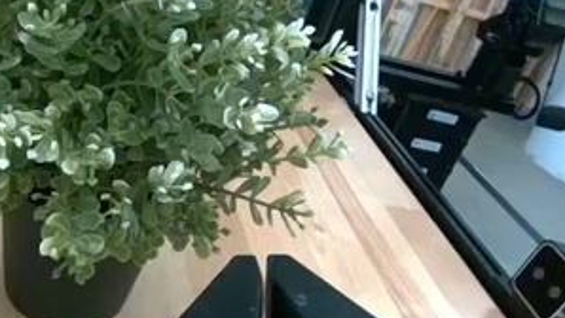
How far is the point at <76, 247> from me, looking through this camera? 20.8 cm
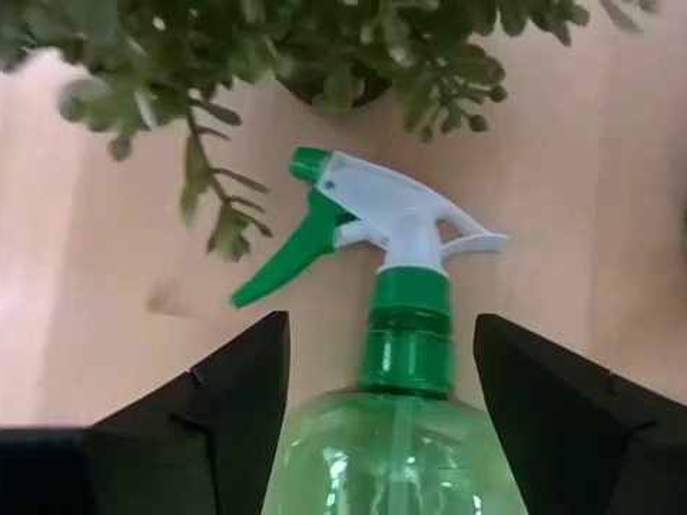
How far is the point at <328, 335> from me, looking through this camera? 19.6 cm
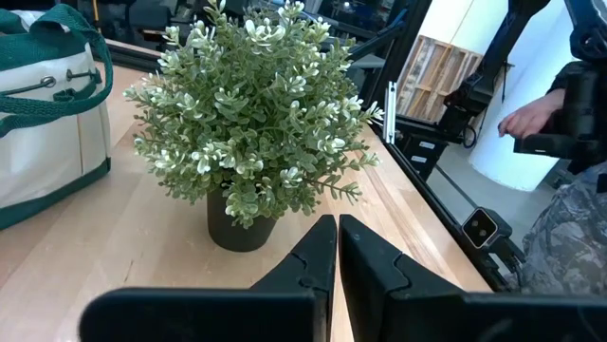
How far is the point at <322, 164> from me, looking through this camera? 22.4 cm
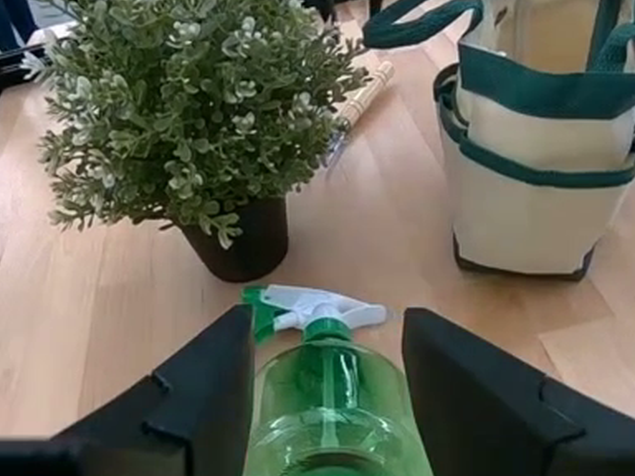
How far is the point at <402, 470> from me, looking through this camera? 20.5 cm
